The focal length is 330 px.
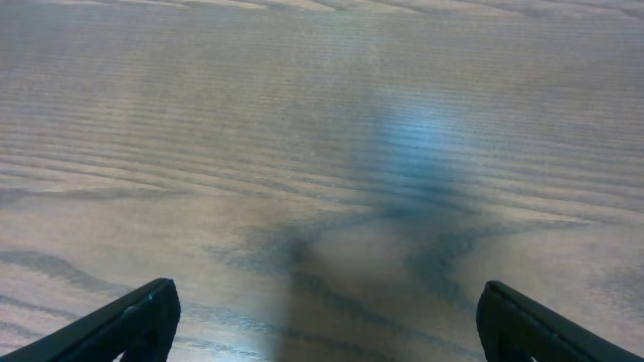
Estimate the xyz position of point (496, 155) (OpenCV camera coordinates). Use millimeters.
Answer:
(114, -17, 216)

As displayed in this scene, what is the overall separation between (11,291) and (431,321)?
0.806 feet

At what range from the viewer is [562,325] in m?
0.07

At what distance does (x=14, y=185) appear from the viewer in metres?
0.23

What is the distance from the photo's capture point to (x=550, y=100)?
232 mm

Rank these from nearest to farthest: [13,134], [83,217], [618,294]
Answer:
[618,294], [83,217], [13,134]

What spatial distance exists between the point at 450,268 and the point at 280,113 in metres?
0.15

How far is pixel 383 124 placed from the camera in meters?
0.23

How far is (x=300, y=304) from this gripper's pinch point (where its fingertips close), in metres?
0.10

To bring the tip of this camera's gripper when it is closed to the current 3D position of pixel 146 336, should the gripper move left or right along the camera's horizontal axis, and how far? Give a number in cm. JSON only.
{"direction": "left", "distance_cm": 4.4}

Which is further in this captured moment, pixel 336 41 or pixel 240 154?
pixel 336 41

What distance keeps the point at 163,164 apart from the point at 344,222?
0.431 feet

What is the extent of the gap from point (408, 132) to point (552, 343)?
0.580 feet

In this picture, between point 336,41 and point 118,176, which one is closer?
point 118,176

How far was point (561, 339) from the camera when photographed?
0.06 metres

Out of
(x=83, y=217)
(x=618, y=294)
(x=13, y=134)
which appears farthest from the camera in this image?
(x=13, y=134)

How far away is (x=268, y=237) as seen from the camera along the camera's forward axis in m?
0.20

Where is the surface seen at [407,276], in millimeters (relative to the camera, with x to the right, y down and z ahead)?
(47, 54, 186)

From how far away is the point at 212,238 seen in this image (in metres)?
0.20

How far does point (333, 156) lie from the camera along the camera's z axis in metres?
0.22

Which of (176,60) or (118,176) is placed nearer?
(118,176)

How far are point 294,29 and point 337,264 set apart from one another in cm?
19.9

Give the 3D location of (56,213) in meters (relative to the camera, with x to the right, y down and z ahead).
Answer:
(-0.177, 0.021, 0.214)

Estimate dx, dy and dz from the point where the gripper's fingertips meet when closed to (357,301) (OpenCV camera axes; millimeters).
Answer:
(19, 33, 87)

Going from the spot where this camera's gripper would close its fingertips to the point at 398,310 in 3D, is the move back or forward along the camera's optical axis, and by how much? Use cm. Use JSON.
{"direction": "forward", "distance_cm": 8.4}

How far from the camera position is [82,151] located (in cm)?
23.4

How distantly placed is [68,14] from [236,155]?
23.5 centimetres
